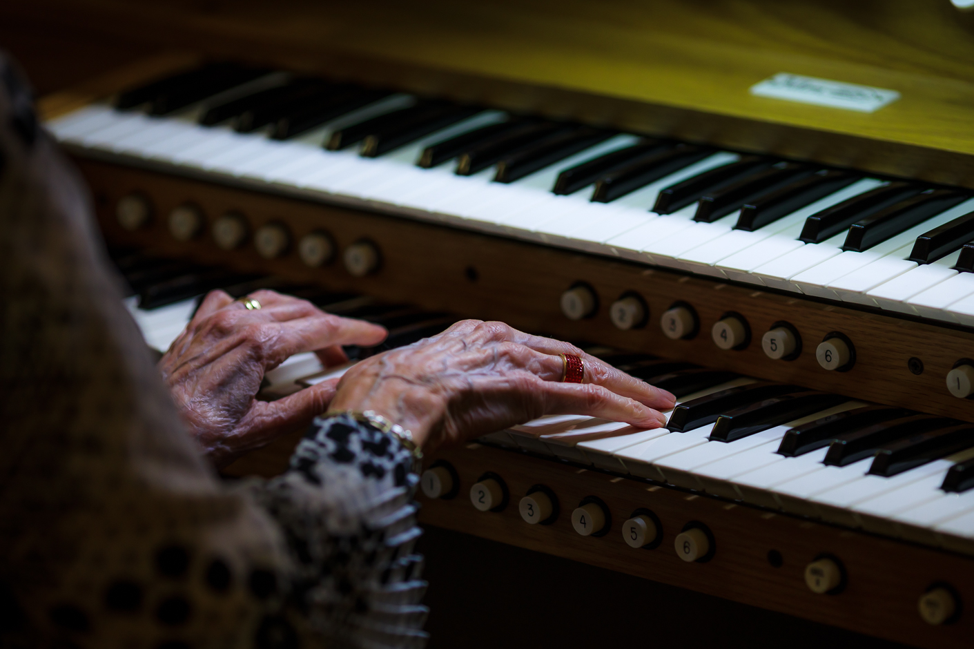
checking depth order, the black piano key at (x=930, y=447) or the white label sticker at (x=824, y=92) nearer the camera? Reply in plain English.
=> For the black piano key at (x=930, y=447) versus the white label sticker at (x=824, y=92), closer to the camera is the black piano key.
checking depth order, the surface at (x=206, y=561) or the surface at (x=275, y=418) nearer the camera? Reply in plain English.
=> For the surface at (x=206, y=561) versus the surface at (x=275, y=418), closer to the camera is the surface at (x=206, y=561).
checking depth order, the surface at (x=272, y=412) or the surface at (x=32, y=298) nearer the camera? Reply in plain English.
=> For the surface at (x=272, y=412) versus the surface at (x=32, y=298), closer to the camera is the surface at (x=32, y=298).
